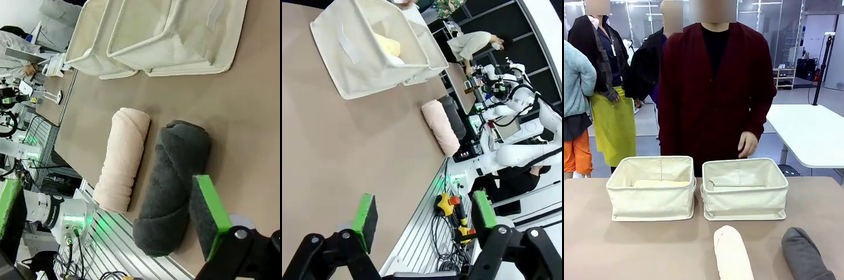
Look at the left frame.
1. hey which is further back, the dark grey towel at (174, 181) or the cream-pink towel at (120, 160)
cream-pink towel
2. Compute the norm of the vector from the dark grey towel at (174, 181) to the cream-pink towel at (120, 160). Answer in cm. Digits only.
19.2
3. How much jaw opening does the cream-pink towel at (120, 160) require (cm)? Digits only.
7.5
4. Estimate the physical length of the cream-pink towel at (120, 160) from the picture. Answer in cm. Digits only.
21.3
